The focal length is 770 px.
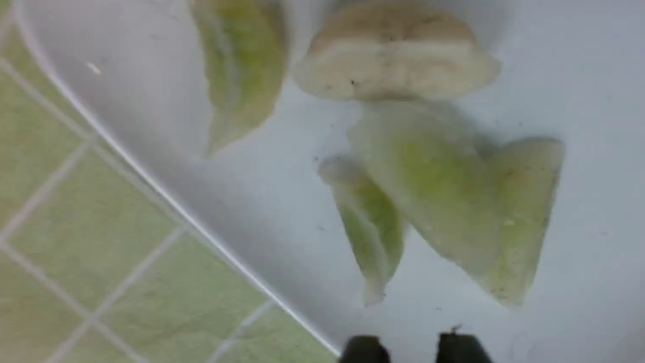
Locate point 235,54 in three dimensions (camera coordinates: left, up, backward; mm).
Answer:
(26, 39, -240)

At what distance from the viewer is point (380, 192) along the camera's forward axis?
0.262 metres

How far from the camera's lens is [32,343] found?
0.933 feet

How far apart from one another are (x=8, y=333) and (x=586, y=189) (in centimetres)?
21.2

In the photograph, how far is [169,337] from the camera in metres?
0.285

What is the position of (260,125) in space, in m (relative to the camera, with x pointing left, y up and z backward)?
(0.021, 0.019, -0.262)

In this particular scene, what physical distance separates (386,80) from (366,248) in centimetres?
6.0

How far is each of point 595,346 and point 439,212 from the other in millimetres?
86

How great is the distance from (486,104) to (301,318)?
0.097 meters

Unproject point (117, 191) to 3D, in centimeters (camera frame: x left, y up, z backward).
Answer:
(7.0, -0.4, -27.4)

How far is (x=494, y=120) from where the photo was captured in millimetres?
265

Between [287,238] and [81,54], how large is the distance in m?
0.088

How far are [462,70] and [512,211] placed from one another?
5.0cm

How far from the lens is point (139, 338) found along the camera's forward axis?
28.5cm

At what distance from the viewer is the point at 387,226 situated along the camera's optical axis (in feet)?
0.865

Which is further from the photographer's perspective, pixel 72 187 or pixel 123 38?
pixel 72 187

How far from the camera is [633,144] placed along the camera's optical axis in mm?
268

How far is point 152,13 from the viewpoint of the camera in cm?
25.0

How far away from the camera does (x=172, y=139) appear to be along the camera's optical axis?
0.257m

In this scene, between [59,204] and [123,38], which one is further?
[59,204]
